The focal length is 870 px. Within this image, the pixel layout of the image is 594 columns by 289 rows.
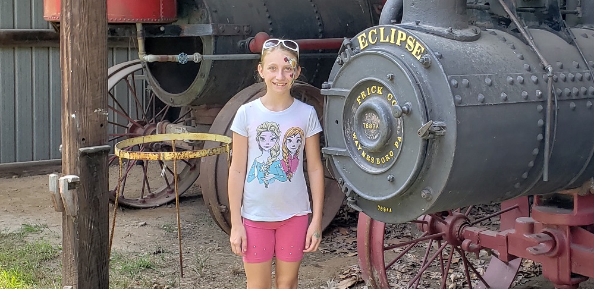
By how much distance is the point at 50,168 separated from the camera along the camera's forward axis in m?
7.99

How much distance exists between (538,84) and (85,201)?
2.14m

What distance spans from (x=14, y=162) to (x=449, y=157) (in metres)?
5.59

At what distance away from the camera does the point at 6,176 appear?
305 inches

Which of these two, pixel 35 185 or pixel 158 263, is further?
pixel 35 185

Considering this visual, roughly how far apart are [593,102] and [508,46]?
1.43 ft

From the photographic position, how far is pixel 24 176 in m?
7.80

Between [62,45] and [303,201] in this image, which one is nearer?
[303,201]

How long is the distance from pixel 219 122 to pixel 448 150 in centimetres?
246

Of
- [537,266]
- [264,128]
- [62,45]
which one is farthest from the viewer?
[537,266]

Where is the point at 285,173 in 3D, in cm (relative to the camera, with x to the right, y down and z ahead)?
(-4, 11, 327)

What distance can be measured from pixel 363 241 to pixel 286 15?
96.4 inches

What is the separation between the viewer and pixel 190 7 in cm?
586

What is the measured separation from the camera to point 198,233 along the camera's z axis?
5.97m

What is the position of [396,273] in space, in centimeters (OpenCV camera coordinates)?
(57, 73, 497)

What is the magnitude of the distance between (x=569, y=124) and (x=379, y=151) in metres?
0.78

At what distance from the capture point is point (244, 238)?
330 centimetres

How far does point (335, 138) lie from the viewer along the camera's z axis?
3.66 metres

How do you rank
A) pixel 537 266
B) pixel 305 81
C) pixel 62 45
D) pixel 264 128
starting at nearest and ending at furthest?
pixel 264 128 → pixel 62 45 → pixel 537 266 → pixel 305 81

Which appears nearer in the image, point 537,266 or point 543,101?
point 543,101

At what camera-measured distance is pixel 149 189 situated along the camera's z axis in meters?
6.74

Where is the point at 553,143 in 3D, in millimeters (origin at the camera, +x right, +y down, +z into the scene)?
(1016, -1, 3370)

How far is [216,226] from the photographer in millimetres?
6146
